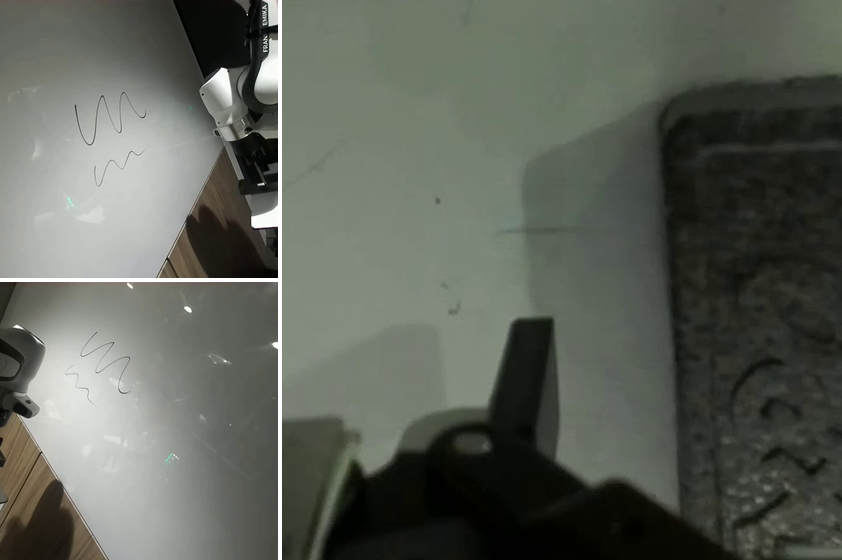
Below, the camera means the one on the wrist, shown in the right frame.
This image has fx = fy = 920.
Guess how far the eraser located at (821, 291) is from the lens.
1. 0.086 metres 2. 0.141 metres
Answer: 2
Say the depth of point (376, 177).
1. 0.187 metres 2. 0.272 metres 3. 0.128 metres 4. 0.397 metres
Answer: 1
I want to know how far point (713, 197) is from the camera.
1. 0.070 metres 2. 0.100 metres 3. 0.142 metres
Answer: 3
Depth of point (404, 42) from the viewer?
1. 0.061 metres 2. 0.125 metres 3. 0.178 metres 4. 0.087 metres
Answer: 3
